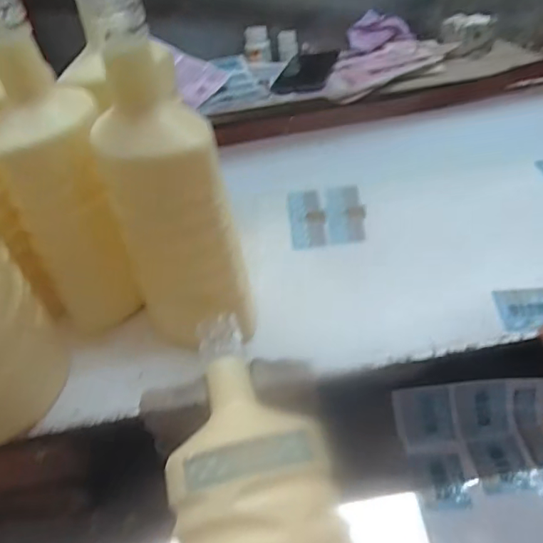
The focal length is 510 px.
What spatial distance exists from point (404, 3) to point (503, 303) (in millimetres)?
624

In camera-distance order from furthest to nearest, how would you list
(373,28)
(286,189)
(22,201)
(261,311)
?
(373,28), (286,189), (261,311), (22,201)

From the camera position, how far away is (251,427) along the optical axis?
13.04 inches

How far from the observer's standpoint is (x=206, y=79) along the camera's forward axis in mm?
743

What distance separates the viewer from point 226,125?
2.121 feet

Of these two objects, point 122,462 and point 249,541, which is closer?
point 249,541

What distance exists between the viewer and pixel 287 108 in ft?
2.185

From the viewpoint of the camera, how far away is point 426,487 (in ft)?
1.410

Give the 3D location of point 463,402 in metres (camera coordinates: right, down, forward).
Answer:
(0.174, 0.118, 0.462)

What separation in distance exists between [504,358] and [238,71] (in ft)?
1.848

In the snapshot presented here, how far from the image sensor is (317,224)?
51.4 cm

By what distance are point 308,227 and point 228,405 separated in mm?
227

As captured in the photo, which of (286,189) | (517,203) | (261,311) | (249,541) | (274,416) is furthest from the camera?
(286,189)

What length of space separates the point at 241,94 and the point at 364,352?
47.4 centimetres

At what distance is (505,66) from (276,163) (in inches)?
14.20

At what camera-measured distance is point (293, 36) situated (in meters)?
0.820

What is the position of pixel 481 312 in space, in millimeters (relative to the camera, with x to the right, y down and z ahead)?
(164, 32, 400)

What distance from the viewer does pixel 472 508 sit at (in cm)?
41.8

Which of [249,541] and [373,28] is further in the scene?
[373,28]

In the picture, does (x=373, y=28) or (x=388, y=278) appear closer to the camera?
(x=388, y=278)

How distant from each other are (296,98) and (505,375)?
16.96 inches

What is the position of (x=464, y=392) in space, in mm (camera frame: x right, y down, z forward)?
(174, 110, 462)

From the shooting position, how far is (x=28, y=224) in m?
0.384
